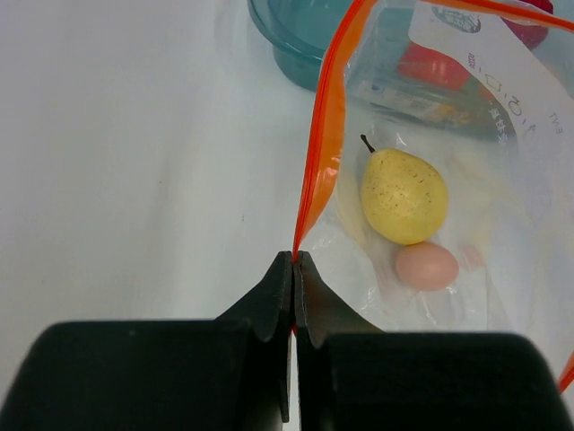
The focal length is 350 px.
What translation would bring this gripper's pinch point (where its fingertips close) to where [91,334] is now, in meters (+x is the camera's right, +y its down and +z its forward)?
(-0.020, -0.008, -0.116)

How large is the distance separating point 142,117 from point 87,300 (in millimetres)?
180

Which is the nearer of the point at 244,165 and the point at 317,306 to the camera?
the point at 317,306

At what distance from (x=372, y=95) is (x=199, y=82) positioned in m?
0.181

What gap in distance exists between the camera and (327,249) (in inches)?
13.40

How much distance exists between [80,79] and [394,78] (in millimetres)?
309

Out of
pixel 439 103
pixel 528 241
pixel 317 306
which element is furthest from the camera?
pixel 528 241

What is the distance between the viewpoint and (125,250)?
311 millimetres

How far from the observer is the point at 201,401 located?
0.098 ft

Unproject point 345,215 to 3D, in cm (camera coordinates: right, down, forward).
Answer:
(5.4, 0.0, 35.0)

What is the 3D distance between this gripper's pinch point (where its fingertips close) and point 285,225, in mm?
192

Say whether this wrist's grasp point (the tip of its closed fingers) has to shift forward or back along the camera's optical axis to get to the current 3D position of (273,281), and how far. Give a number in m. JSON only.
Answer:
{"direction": "back", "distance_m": 0.039}

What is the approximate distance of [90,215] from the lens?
0.314 metres

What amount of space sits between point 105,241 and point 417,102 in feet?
1.054

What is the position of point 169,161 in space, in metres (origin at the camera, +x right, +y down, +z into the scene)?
(-0.119, -0.053, 0.340)

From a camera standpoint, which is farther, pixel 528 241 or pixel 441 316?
pixel 528 241

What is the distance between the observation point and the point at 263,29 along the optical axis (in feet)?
1.004

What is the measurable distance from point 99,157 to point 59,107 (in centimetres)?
6.6

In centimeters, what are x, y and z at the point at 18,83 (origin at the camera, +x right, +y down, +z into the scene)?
(-26.6, -12.8, 33.7)

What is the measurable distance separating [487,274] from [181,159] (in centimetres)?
33.2

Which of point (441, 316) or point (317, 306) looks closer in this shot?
point (317, 306)

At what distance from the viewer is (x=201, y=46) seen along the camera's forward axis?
0.380 m

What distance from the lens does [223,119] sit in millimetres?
361

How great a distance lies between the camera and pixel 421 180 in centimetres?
30.0

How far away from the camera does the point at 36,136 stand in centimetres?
32.6

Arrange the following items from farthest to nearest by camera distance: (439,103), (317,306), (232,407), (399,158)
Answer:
(439,103)
(399,158)
(317,306)
(232,407)

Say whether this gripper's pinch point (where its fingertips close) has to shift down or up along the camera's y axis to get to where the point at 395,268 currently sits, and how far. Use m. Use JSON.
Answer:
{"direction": "down", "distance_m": 0.032}
